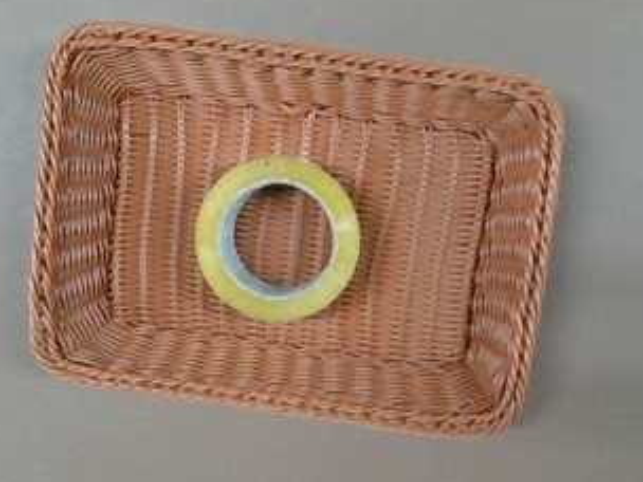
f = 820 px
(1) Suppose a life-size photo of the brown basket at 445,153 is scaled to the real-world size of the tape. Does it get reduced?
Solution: yes
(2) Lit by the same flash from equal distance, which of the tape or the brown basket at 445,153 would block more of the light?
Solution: the brown basket
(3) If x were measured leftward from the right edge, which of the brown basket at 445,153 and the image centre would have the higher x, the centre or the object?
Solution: the centre
